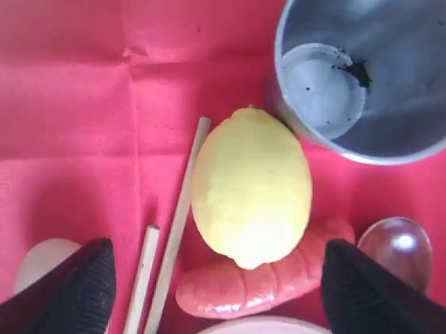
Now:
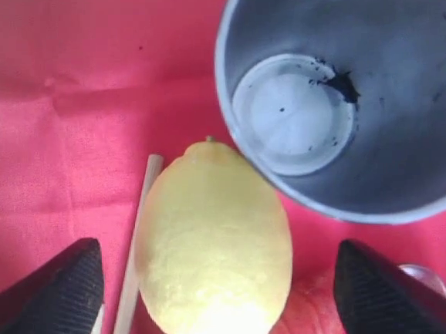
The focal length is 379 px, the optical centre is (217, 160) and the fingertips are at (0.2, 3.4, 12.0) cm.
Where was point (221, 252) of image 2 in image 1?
[261, 186]
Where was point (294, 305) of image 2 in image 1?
[309, 240]
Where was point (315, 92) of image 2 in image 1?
[335, 76]
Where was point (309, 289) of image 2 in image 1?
[320, 230]
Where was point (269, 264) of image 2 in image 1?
[294, 198]
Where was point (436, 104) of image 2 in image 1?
[428, 89]
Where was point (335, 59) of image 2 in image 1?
[354, 49]
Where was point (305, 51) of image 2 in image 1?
[330, 42]
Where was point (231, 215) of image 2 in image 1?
[268, 160]
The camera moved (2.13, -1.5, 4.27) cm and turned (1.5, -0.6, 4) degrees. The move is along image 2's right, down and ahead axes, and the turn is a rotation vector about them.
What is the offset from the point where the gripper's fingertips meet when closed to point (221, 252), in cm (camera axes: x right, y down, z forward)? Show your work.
Match in image 1: (261, 186)
Lens distortion: small
Without the rotation = (261, 186) rotated by (-1.5, 0.6, -4) degrees = (267, 193)
Disparity in y = 193 - 252 = -59 px
Pixels from centre = 193 - 160 = 33 px
Depth = (focal length * move down - pixels from centre * move ahead) / disparity = (379 * (-1.5) - 33 * 4.27) / (-59) = (-568.5 - 140.91) / (-59) = -709.41 / (-59) = 12.0 cm
Right of the camera = (x - centre x) * depth / focal length = (221 - 217) * 12.0 / 379 = 0.1 cm
Down from the camera = (y - centre y) * depth / focal length = (252 - 160) * 12.0 / 379 = 2.9 cm
From the fingertips = (right, down, depth) - fingertips = (0.1, 2.9, 12.0) - (0.2, 3.4, 12.0) = (-0.1, -0.5, 0.0) cm
Between the fingers? yes
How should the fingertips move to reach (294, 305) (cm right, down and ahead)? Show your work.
Match in image 1: (309, 240)
Lens distortion: small
Without the rotation = (309, 240) rotated by (-1.5, 0.6, -4) degrees = (320, 244)
Disparity in y = 244 - 305 = -61 px
Pixels from centre = 244 - 160 = 84 px
Depth = (focal length * move down - pixels from centre * move ahead) / disparity = (379 * (-1.5) - 84 * 4.27) / (-61) = (-568.5 - 358.68) / (-61) = -927.18 / (-61) = 15.2 cm
Right of the camera = (x - centre x) * depth / focal length = (294 - 217) * 15.2 / 379 = 3.1 cm
Down from the camera = (y - centre y) * depth / focal length = (305 - 160) * 15.2 / 379 = 5.8 cm
From the fingertips = (right, down, depth) - fingertips = (3.1, 5.8, 15.2) - (0.2, 3.4, 12.0) = (2.9, 2.4, 3.2) cm
Between the fingers? no
